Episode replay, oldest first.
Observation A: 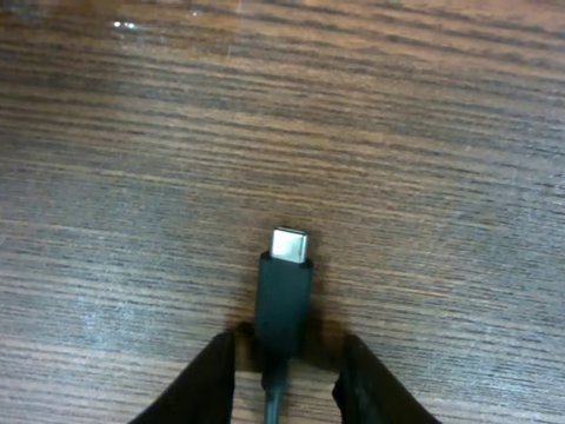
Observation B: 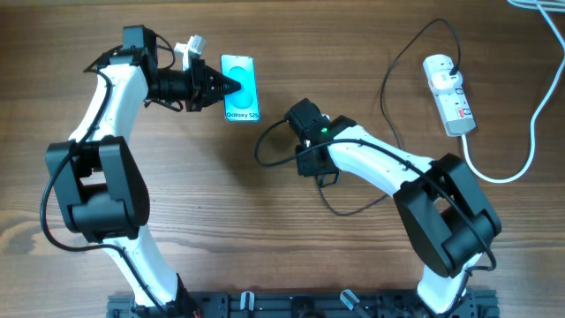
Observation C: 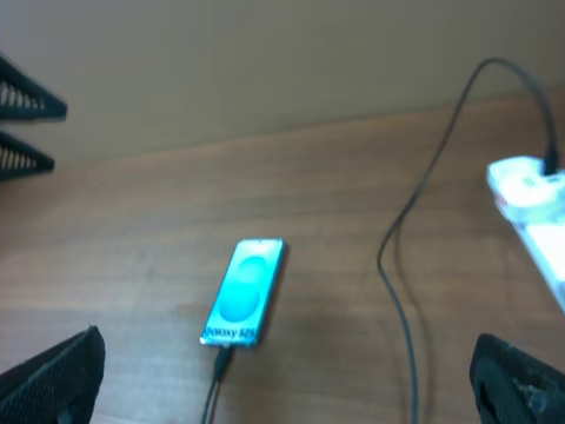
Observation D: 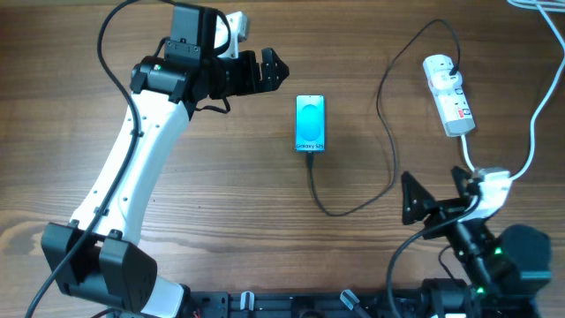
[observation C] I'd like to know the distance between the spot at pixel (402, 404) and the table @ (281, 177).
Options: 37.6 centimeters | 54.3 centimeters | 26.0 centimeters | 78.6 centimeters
37.6 centimeters
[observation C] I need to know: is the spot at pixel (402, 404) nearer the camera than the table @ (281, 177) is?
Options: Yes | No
Yes
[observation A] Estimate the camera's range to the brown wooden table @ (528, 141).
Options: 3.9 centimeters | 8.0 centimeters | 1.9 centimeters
8.0 centimeters
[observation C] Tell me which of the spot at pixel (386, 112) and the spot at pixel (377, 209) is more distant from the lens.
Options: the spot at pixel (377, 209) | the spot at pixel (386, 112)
the spot at pixel (386, 112)
